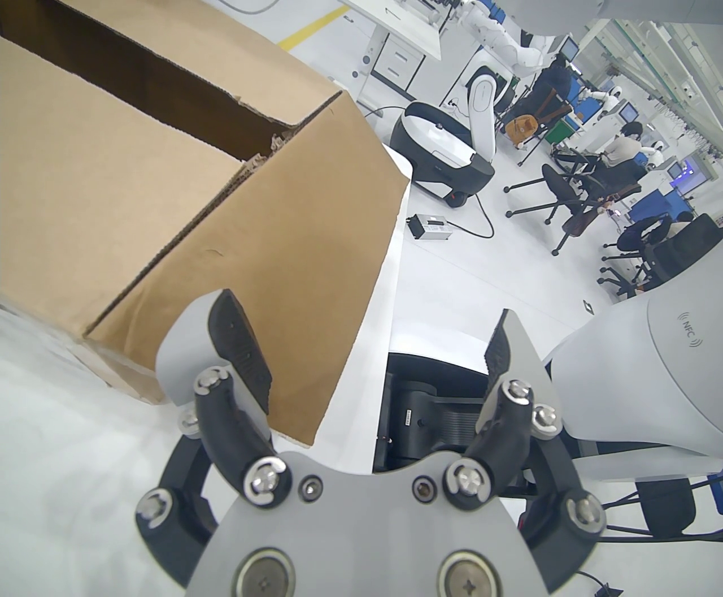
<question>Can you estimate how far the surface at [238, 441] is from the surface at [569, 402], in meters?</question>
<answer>0.50 m</answer>
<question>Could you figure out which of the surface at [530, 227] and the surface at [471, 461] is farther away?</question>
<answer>the surface at [530, 227]</answer>
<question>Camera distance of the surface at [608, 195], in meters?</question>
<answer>2.23 m</answer>
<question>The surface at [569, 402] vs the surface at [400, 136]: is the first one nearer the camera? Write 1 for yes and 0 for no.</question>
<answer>1</answer>
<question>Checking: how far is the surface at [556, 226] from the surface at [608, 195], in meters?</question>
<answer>0.70 m</answer>
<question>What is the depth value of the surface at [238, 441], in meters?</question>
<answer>0.07 m</answer>
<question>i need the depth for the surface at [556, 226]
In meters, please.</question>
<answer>2.93 m</answer>
